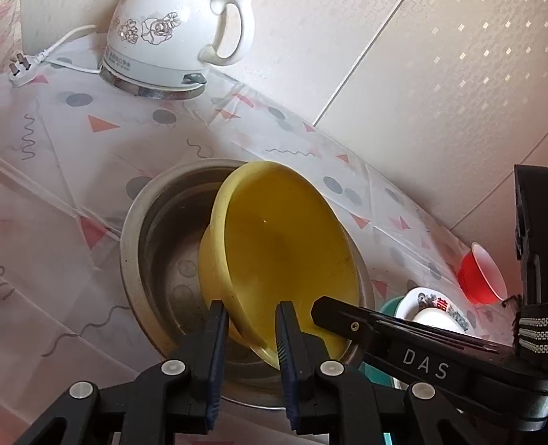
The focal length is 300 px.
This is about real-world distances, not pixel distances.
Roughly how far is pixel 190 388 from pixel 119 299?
0.400 ft

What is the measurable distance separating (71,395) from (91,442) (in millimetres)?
15

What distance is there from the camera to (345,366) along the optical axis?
78 millimetres

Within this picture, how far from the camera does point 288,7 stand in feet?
1.202

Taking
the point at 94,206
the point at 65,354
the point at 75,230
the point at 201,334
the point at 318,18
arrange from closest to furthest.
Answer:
1. the point at 201,334
2. the point at 65,354
3. the point at 75,230
4. the point at 94,206
5. the point at 318,18

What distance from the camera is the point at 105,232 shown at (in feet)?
0.625

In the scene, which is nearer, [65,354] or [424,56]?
[65,354]

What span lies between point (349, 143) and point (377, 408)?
1.631ft

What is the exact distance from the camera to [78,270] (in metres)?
0.163

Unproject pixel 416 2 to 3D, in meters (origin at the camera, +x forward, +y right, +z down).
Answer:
(0.325, 0.220, -0.328)

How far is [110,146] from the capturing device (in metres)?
0.241

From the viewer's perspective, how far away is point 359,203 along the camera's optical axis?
1.308 ft

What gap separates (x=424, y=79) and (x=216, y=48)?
0.327 m

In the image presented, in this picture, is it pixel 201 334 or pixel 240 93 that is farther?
pixel 240 93

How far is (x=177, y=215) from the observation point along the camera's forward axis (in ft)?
0.631

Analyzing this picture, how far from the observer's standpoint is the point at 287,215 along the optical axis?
0.199m

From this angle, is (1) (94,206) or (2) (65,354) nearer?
(2) (65,354)

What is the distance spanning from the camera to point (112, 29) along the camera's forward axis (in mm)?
268

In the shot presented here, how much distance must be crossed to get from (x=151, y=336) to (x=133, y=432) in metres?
0.078

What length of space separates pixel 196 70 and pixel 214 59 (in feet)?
0.111

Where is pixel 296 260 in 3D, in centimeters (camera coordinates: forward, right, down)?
(20.3, 1.5, 2.5)

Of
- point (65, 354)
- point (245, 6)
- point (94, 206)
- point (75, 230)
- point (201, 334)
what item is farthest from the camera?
point (245, 6)

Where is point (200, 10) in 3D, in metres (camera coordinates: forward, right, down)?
(0.265, -0.075, -0.234)
